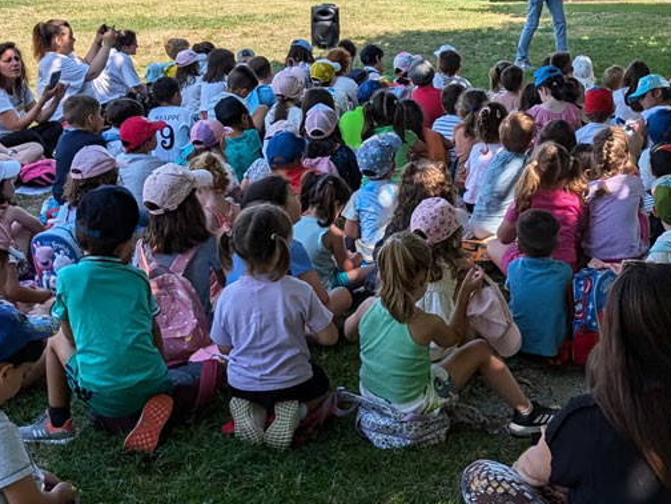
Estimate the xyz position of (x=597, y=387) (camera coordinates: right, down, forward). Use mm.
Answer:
(656, 339, 2777)

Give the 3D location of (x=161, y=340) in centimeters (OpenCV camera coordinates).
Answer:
(-75, 38, 492)

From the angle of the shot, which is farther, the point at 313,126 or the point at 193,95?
the point at 193,95

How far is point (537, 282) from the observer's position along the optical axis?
5124 mm

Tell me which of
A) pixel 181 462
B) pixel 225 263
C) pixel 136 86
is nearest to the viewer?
pixel 181 462

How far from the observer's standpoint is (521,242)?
5.14m

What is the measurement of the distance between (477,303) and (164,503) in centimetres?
147

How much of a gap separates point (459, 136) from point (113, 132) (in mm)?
2603

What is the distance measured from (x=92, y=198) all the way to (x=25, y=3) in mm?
19500

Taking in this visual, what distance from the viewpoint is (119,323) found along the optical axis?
14.7 feet

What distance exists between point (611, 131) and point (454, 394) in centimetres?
215

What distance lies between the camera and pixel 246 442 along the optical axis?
4.55m

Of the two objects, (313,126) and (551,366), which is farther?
(313,126)

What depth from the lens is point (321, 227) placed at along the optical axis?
570 cm

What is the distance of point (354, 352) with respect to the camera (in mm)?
5506

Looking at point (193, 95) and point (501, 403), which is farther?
point (193, 95)

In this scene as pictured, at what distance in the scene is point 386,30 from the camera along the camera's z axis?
1903cm

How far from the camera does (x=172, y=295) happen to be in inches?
205

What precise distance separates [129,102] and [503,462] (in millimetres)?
4504

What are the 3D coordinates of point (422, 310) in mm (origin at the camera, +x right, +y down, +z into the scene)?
(353, 233, 4508)

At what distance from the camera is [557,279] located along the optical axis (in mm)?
5113

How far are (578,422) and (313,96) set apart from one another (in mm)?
5550

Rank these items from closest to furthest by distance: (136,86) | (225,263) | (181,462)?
1. (181,462)
2. (225,263)
3. (136,86)
